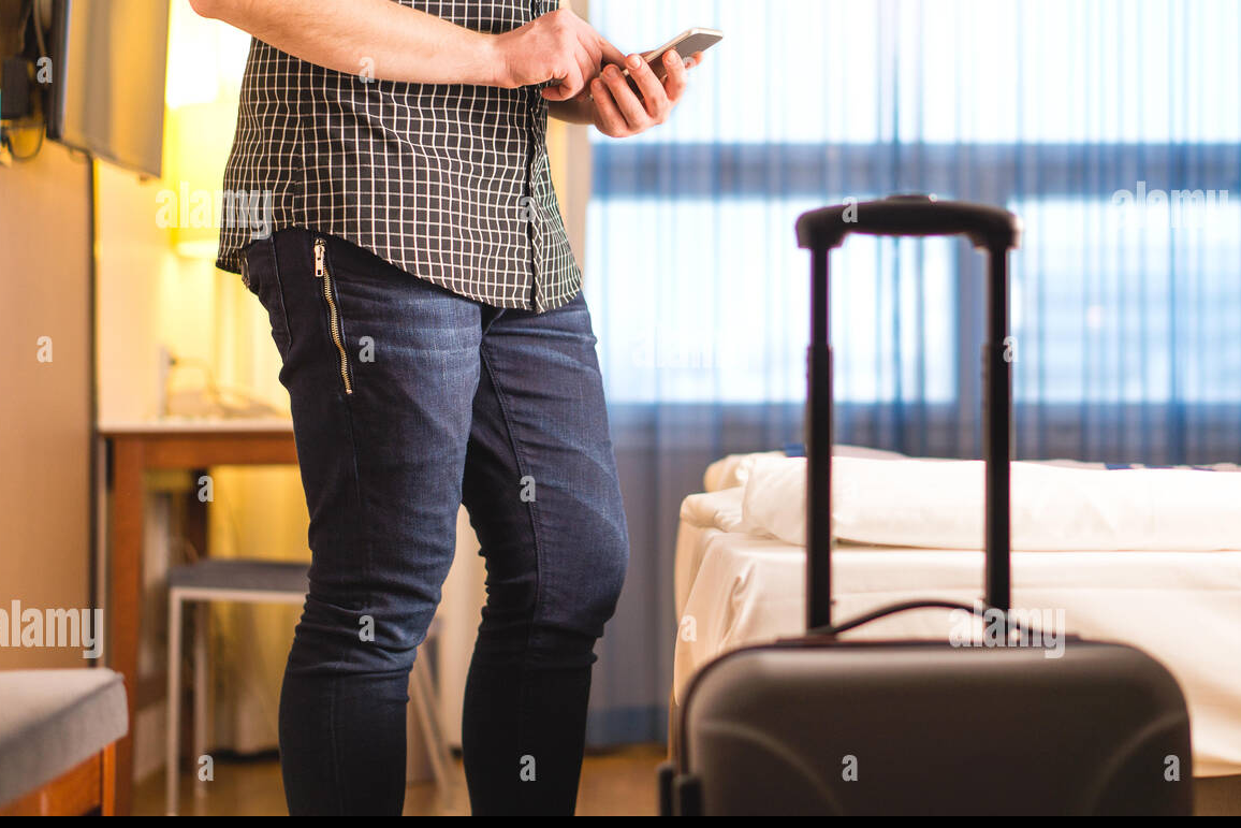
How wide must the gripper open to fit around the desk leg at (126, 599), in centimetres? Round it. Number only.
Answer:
5
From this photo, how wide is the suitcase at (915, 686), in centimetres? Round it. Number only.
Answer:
39
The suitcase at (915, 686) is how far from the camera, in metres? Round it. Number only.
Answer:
1.37
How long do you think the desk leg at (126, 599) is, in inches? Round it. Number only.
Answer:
24
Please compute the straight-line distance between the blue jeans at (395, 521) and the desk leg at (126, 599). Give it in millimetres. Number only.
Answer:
1250
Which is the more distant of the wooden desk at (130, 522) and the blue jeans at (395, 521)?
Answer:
wooden desk
